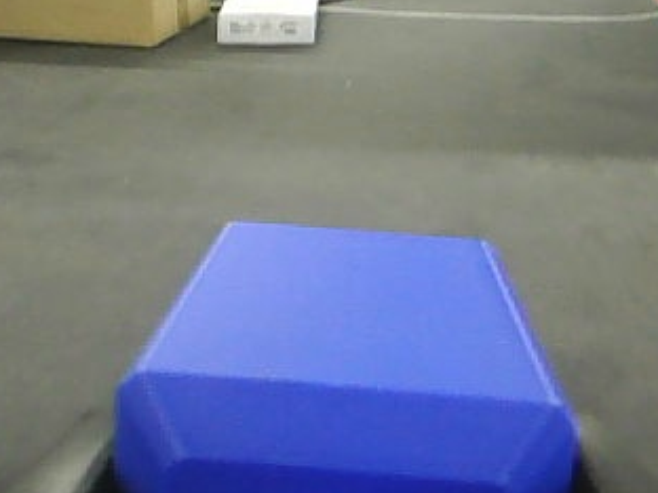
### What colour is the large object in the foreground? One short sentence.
The large object in the foreground is blue.

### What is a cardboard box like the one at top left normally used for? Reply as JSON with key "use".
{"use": "storing or shipping items"}

### Could you check which is nearer to the camera, the blue block near (344, 390) or the point at (110, 32)?
The blue block near (344, 390) is nearer the lens.

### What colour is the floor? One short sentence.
The floor is grey.

